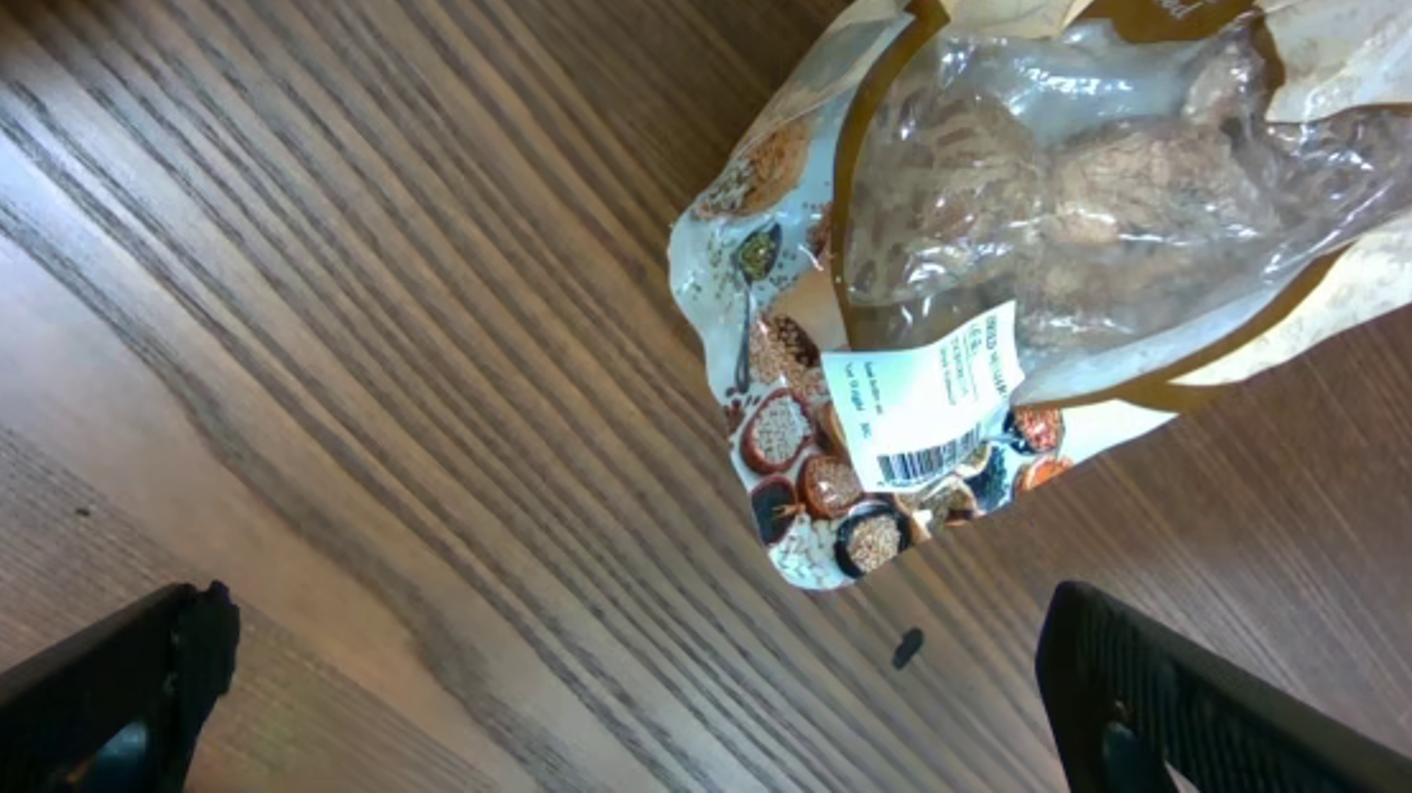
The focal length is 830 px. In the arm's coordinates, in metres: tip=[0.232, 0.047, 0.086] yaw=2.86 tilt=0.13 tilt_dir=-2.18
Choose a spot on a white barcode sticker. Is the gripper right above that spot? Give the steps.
White barcode sticker: at (918, 396)
Spot straight below the gripper: (609, 343)
Offset right in the picture ≈ 0.062 m
Offset up in the picture ≈ -0.002 m
Picture right, in the arm's axes = (cos(yaw), sin(yaw)) = (cos(2.86), sin(2.86)) = (-0.961, 0.278)
Picture up, in the arm's axes = (-sin(yaw), cos(yaw)) = (-0.278, -0.961)
Move = offset right · picture right + offset up · picture up = 0.062 · (-0.961, 0.278) + (-0.002) · (-0.278, -0.961) = (-0.059, 0.019) m
New position = tip + move = (0.232, 0.047) + (-0.059, 0.019) = (0.173, 0.066) m
Length of the move = √((-0.059)² + 0.019²) = 0.062 m
Lined up (within 0.02 m)? 0.062 ≥ 0.02, so no
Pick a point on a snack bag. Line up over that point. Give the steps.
Snack bag: at (1076, 189)
Spot straight below the gripper: (609, 343)
Offset right in the picture ≈ 0.082 m
Offset up in the picture ≈ 0.040 m
Picture right, in the arm's axes = (cos(yaw), sin(yaw)) = (cos(2.86), sin(2.86)) = (-0.961, 0.278)
Picture up, in the arm's axes = (-sin(yaw), cos(yaw)) = (-0.278, -0.961)
Move = offset right · picture right + offset up · picture up = 0.082 · (-0.961, 0.278) + 0.040 · (-0.278, -0.961) = (-0.090, -0.016) m
New position = tip + move = (0.232, 0.047) + (-0.090, -0.016) = (0.142, 0.031) m
Length of the move = √((-0.090)² + (-0.016)²) = 0.091 m
Lined up already (within 0.02 m)? 0.091 ≥ 0.02, so no
